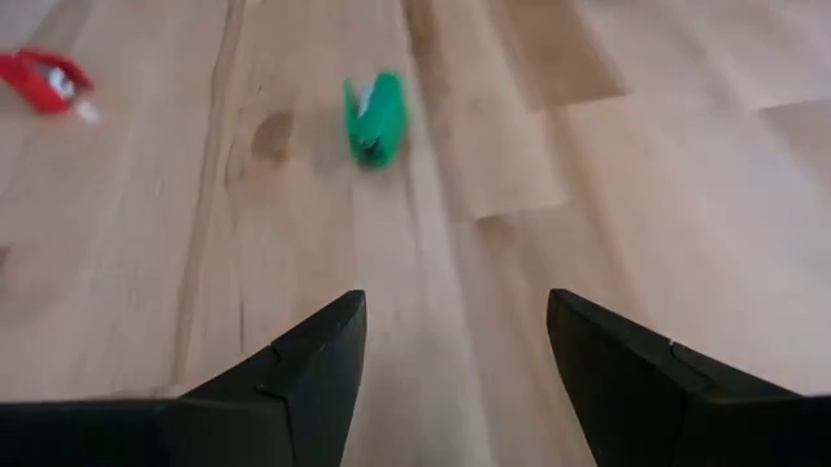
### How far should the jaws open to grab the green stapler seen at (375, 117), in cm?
I'd say 2.7 cm.

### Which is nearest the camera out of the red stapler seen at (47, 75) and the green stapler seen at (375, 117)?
The green stapler is nearer.

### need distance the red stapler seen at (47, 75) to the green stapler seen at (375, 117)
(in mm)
They're about 173 mm apart.

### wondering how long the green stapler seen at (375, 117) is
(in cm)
I'd say 3.8 cm.

